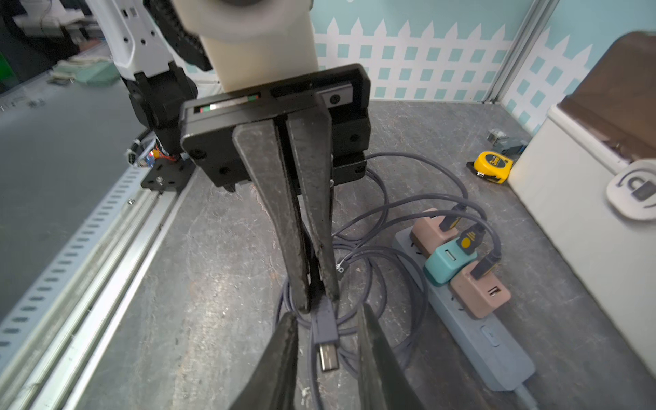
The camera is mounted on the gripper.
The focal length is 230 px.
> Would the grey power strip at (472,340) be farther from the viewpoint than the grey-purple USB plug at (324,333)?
yes
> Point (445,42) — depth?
~593 mm
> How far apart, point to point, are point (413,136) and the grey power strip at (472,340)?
~385 mm
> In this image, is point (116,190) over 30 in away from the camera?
no
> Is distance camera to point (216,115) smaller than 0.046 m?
no
